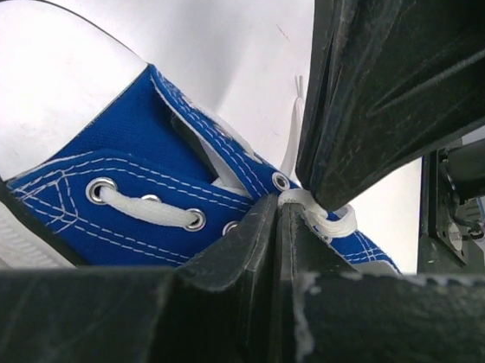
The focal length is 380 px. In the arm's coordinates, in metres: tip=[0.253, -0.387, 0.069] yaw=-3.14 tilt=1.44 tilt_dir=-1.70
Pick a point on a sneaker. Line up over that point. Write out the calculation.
Sneaker: pixel (94, 173)
Where the gripper would land: (283, 201)
Offset right in the picture ≈ -0.065 m
Offset up in the picture ≈ -0.002 m
Picture right, in the arm's axes = (cos(yaw), sin(yaw)) = (cos(-3.14), sin(-3.14)) = (-1.000, -0.002)
Picture up, in the arm's axes = (-sin(yaw), cos(yaw)) = (0.002, -1.000)
Move = offset right × picture right + offset up × picture up = -0.065 × (-1.000, -0.002) + (-0.002) × (0.002, -1.000) = (0.065, 0.002) m
New position = tip + move = (0.253, -0.387) + (0.065, 0.002) = (0.318, -0.385) m
Length of the move = √(0.065² + 0.002²) = 0.065 m
Already lined up (within 0.02 m)? 0.065 ≥ 0.02, so no
